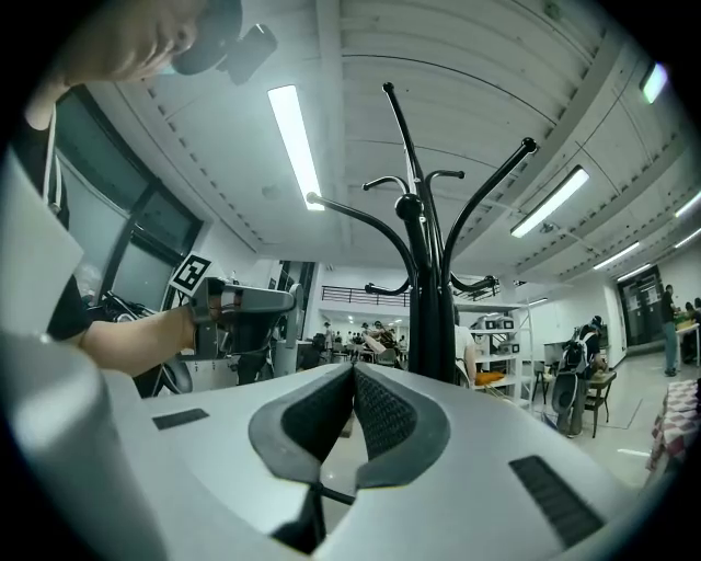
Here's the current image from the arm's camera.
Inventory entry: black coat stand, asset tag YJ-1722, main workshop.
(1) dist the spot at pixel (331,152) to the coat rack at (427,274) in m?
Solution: 1.76 meters
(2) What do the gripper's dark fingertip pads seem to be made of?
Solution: They seem to be made of textured black rubber.
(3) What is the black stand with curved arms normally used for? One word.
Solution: Hanging
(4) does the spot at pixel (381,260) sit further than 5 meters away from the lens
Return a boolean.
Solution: false
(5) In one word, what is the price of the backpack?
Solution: Unknown
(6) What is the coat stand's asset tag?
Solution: The coat stand's asset tag is YJ-1722.
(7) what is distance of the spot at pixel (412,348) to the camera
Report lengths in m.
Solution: 0.19 meters
